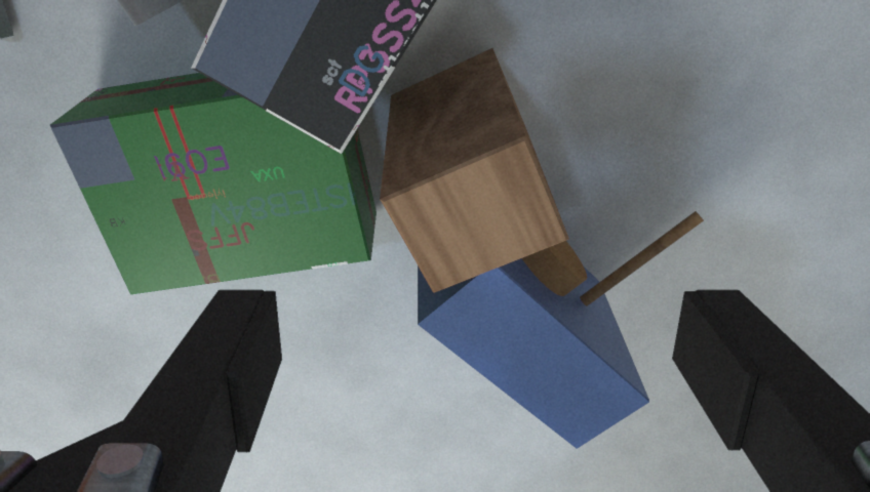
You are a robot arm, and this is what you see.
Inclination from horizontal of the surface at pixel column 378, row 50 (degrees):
0
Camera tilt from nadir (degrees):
31
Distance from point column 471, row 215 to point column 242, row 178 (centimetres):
8
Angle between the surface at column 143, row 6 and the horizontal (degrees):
20
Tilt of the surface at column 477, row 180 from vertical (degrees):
90
